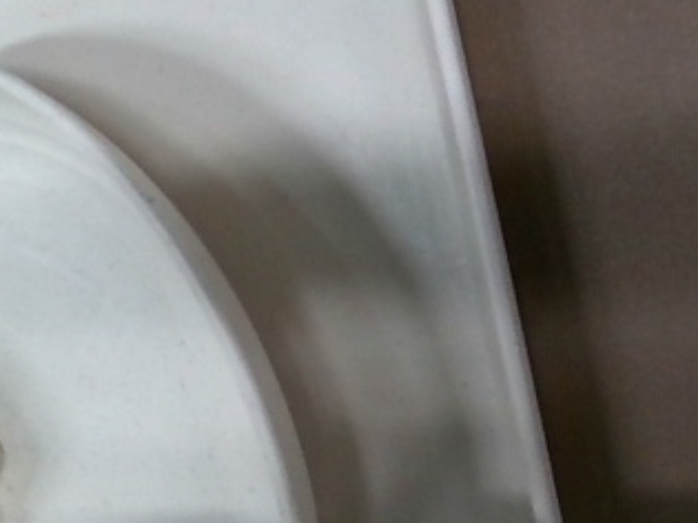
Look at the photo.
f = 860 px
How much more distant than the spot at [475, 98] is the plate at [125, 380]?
0.030 m
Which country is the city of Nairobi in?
Nairobi is in Kenya.
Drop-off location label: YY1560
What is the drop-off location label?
YY1560
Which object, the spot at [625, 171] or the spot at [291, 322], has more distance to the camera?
The spot at [291, 322]
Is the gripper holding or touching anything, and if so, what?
No gripper is visible
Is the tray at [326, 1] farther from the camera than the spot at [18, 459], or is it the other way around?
The spot at [18, 459]
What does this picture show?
It shows a close-up of part of a round white plate-like object on a white tray-like surface with a raised edge, beside a brown surface.
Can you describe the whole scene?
A pale, round object with a curved rim is partly in view on the left, casting soft shadows on a white surface beneath it. That surface has a straight raised edge, and a plain brown area lies beyond it on the right.
